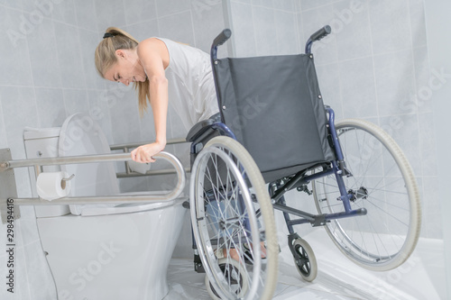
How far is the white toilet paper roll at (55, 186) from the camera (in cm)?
149.3
